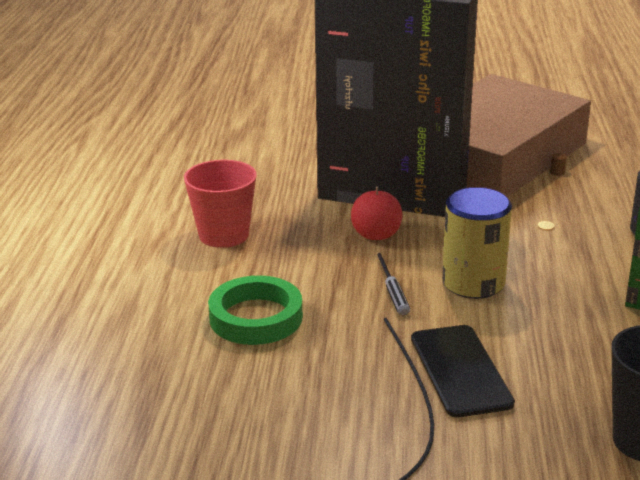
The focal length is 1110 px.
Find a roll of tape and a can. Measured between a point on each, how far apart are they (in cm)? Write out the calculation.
Roll of tape: pixel (261, 326), depth ≈ 118.9 cm
Can: pixel (476, 242), depth ≈ 123.3 cm
Offset across the image ≈ 25.4 cm
Depth offset = 123.3 - 118.9 = 4.4 cm
Distance = √(offset across the image² + depth offset²) = √(25.4² + 4.4²) = 25.8 cm
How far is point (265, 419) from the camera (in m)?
1.090
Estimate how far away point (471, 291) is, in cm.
126.6
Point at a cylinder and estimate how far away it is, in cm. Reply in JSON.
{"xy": [558, 164], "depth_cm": 153.8}
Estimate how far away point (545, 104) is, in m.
1.591
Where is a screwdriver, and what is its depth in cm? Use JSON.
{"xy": [395, 290], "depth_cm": 126.6}
